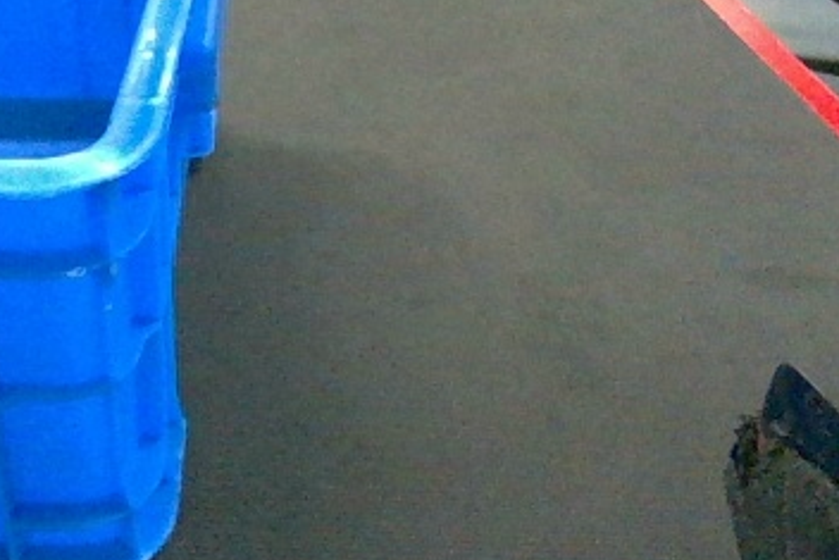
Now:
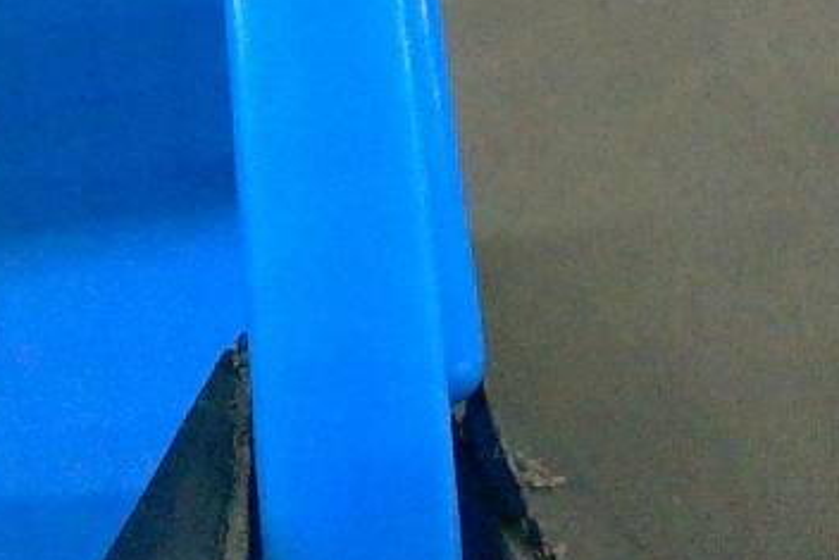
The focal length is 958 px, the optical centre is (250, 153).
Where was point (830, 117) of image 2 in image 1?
[572, 94]
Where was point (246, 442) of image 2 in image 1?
on the gripper
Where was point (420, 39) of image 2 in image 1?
moved
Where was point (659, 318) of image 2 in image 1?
[429, 170]
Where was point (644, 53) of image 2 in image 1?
[451, 57]
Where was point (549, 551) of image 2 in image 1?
on the gripper
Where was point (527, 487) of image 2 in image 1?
on the gripper
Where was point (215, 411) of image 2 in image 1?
on the gripper
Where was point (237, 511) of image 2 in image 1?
on the gripper
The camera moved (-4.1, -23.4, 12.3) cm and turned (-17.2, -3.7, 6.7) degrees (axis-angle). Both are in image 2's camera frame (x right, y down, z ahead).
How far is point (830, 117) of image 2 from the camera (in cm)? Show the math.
Same point in image 1: (572, 94)
Lens distortion: small
With the camera's turn undone = (572, 94) rotated by (17.2, 3.7, -6.7) degrees = (642, -261)
Disparity in y = -261 - 117 = -378 px
Pixels from centre = -261 - 153 = -414 px
Depth = (focal length * move down - pixels from centre * move ahead) / disparity = (958 * (-23.4) - (-414) * 12.3) / (-378) = (-22417.2 - (-5092.2)) / (-378) = -17325 / (-378) = 45.8 cm
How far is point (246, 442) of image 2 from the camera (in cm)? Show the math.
Same point in image 1: it moves with the camera, so can't triangulate
Estimated depth ≈ 8.4 cm
